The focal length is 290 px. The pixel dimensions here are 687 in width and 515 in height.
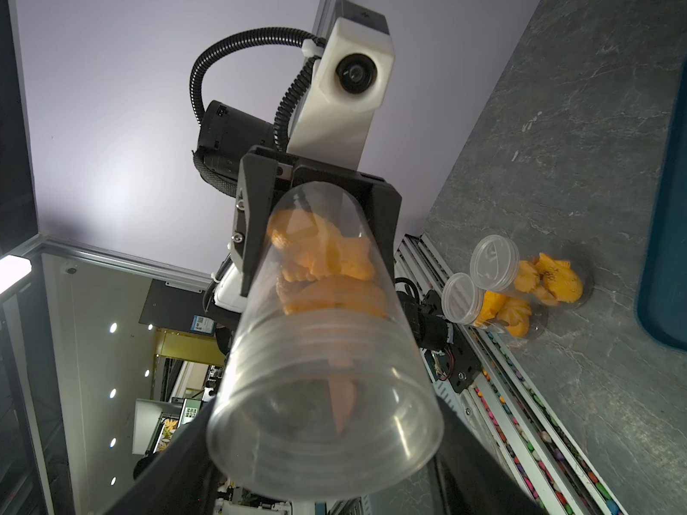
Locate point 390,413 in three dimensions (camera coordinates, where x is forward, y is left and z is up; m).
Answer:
(0.077, -0.012, -0.038)

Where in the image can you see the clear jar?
[323,401]

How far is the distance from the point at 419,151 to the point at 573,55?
0.286 meters

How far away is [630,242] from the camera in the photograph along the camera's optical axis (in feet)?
1.134

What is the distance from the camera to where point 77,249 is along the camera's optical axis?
0.686m

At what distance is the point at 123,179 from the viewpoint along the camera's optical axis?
2.083ft

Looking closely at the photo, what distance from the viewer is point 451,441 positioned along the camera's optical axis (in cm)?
7.5

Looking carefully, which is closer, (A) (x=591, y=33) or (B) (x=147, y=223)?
(A) (x=591, y=33)

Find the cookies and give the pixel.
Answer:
(327, 267)

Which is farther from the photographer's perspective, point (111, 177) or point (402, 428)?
point (111, 177)

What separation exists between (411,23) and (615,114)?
37.7 cm

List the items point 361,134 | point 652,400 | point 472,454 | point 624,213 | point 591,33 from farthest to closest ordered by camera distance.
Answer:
point 591,33 > point 624,213 > point 652,400 > point 361,134 > point 472,454

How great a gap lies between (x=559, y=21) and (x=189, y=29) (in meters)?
0.659

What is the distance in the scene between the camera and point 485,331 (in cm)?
51.6

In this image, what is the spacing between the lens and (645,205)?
13.42 inches

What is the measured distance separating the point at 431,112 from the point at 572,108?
0.260m

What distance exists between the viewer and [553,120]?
473 millimetres

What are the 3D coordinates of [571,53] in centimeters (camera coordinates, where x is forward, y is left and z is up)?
(46.9, -35.1, 29.5)

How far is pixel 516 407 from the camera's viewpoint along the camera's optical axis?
1.412 feet
